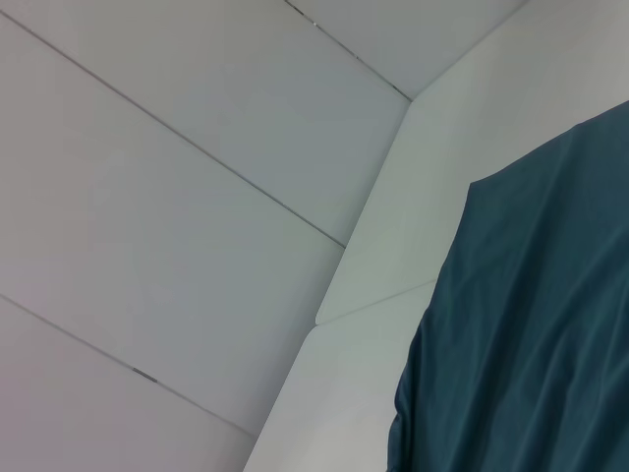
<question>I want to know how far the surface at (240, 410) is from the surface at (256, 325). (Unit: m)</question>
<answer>0.145 m.</answer>
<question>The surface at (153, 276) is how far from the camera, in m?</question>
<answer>1.006 m.</answer>
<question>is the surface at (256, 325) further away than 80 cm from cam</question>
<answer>Yes.</answer>
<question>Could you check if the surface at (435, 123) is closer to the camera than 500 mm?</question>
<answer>No.</answer>
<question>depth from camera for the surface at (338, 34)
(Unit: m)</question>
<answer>1.260 m.</answer>
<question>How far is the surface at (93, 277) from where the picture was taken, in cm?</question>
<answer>97.0 cm.</answer>
